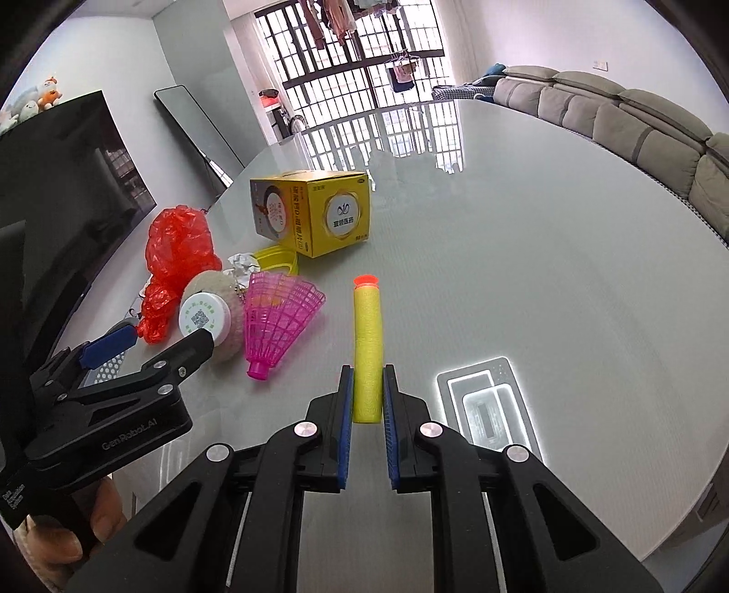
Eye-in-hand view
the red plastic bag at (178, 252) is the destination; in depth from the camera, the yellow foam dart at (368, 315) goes farther
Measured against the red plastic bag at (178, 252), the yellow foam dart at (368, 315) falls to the right in the image.
